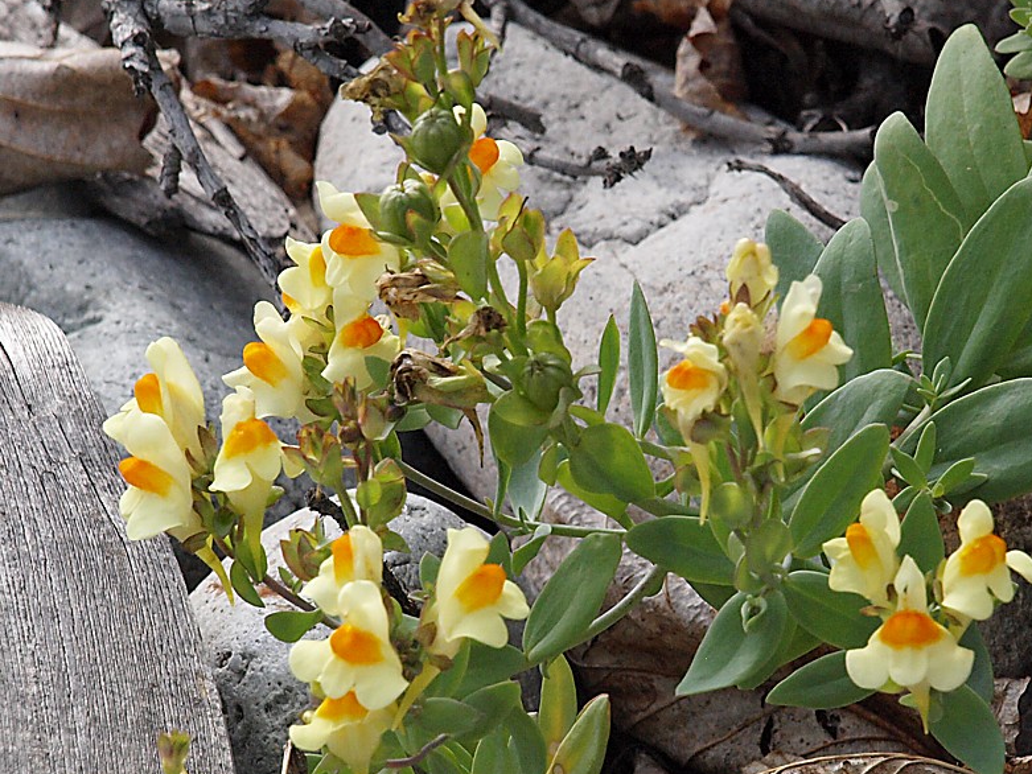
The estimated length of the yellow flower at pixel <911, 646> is 2.6 cm.
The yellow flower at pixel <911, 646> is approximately 1.8 cm in width.
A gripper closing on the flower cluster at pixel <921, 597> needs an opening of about 3.3 cm.
